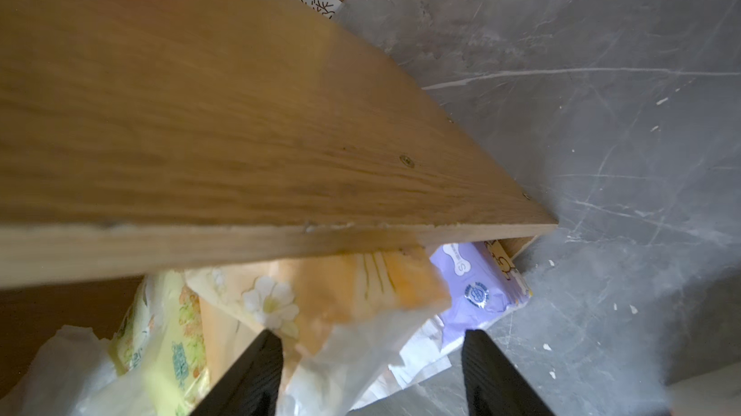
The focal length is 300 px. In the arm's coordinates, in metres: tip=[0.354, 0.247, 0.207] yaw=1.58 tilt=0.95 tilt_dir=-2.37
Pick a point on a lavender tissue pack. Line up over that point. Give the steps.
Lavender tissue pack: pixel (488, 287)
Spot straight below the gripper: (368, 345)
Gap right in the image: about -0.015 m (measured parallel to the ground, though from here the point appears right of the landing spot)
Gap up in the image: about -0.001 m
Image right, in the arm's axes = (cos(yaw), sin(yaw)) = (cos(1.58), sin(1.58)) = (-0.009, 1.000)
Image up, in the arm's axes = (-sin(yaw), cos(yaw)) = (-1.000, -0.009)
Move = gap right * image right + gap up * image up = -0.015 * (-0.009, 1.000) + (-0.001) * (-1.000, -0.009) = (0.001, -0.015) m
Goal = tip + move = (0.354, 0.247) + (0.001, -0.015) = (0.355, 0.232) m
Length of the move = sqrt(0.001^2 + (-0.015)^2) = 0.015 m
Lined up already (within 0.02 m)? 0.015 < 0.02, so yes
